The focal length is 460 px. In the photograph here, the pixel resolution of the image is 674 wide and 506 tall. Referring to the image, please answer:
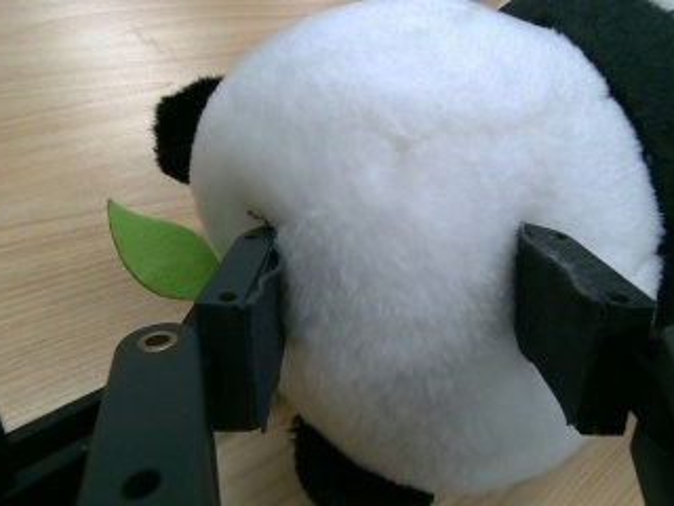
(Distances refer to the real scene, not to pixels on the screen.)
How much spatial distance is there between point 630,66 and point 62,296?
184 millimetres

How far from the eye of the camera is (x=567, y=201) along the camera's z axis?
0.302ft

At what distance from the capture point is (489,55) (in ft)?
0.343

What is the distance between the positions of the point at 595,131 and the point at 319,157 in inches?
2.60

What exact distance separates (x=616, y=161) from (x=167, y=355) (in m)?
0.107

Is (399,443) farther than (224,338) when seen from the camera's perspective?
Yes

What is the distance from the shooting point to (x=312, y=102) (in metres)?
0.108

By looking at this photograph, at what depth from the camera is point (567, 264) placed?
75 mm

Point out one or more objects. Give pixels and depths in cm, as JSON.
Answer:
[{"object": "green felt leaf", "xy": [159, 251], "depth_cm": 17.5}]

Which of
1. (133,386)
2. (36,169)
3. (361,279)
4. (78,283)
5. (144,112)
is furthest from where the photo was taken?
(144,112)

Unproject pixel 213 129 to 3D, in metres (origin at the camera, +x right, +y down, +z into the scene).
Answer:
(-0.029, -0.029, 0.108)

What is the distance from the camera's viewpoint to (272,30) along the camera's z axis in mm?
286

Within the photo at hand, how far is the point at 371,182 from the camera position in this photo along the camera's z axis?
89 mm

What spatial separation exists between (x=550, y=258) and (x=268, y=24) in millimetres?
268

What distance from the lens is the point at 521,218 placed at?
0.091 meters

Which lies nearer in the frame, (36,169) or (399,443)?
(399,443)

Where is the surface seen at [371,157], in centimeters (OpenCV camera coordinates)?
(0.7, -1.9, 9.1)

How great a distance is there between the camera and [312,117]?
107 mm
